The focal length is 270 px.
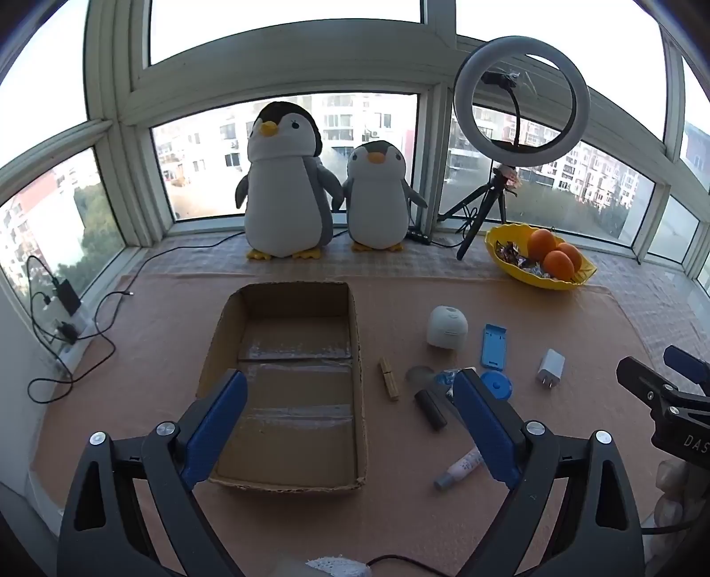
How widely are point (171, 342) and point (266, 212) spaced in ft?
0.94

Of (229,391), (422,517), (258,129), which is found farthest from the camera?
(258,129)

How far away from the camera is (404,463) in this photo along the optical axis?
250 millimetres

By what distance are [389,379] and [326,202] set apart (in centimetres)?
35.3

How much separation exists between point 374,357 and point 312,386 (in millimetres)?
92

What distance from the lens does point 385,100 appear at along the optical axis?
0.45 metres

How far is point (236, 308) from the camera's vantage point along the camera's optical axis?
36.4 cm

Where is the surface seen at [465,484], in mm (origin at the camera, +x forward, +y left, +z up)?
(224, -123, -203)

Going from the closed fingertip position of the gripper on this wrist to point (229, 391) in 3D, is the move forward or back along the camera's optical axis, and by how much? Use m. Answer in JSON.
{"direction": "back", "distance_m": 0.040}

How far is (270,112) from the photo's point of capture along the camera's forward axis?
390mm

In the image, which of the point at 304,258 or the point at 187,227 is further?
the point at 187,227

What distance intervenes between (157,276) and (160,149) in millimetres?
331

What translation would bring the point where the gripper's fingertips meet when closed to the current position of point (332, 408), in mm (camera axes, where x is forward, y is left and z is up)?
(167, 21, -95)

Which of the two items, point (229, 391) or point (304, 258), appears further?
point (304, 258)

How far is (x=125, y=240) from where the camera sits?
0.55m

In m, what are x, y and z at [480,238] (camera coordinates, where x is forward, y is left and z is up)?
(0.601, -0.314, 0.139)

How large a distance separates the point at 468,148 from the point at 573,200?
380 millimetres

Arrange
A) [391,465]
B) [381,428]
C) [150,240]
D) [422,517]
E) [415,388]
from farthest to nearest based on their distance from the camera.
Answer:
[150,240], [415,388], [381,428], [391,465], [422,517]

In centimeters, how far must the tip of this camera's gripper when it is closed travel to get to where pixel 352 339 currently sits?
20.9

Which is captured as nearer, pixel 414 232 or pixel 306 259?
pixel 306 259

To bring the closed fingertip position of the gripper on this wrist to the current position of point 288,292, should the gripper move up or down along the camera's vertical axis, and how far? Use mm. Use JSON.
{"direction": "up", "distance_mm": 39}

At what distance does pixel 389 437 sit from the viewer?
27.3 cm

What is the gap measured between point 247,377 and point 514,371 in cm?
36.4

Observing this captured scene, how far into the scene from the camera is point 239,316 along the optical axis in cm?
37.0

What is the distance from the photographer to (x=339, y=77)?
0.38 meters

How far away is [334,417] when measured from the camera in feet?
0.94

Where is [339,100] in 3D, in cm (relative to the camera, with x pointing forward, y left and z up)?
(44.9, 2.3, 39.0)
